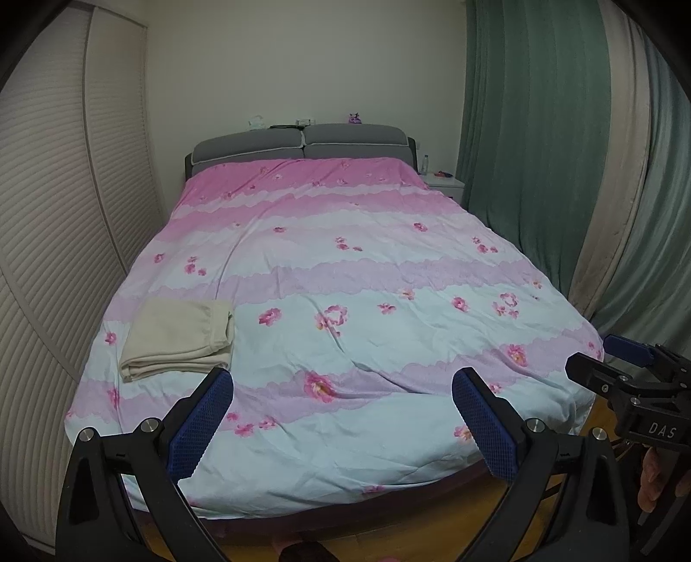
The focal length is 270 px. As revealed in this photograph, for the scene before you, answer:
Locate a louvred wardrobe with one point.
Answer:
[65, 225]

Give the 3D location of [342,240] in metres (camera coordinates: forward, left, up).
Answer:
(0.938, 0.001, 0.190)

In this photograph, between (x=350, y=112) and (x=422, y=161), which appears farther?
(x=422, y=161)

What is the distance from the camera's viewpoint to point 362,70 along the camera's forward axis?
1653 mm

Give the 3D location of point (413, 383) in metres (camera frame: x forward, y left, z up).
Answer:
(0.548, -0.154, -0.198)

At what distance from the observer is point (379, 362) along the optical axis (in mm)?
594

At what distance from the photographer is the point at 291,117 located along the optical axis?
6.002 ft

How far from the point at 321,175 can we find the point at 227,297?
1051 mm

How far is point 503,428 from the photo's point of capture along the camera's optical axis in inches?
2.72

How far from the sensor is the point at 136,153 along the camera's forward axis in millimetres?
1402

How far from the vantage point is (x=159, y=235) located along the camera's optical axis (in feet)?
3.321

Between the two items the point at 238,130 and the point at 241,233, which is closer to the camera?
the point at 241,233

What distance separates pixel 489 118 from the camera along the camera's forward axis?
159.2 centimetres

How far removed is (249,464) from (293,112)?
2.302 m

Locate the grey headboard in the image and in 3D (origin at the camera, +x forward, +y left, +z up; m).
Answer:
[302,141], at (1.798, 0.308, 1.171)

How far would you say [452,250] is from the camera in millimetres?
929

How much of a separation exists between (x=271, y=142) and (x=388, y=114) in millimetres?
1056

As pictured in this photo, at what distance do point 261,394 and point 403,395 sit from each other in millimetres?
301

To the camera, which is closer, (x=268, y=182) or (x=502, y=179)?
(x=268, y=182)
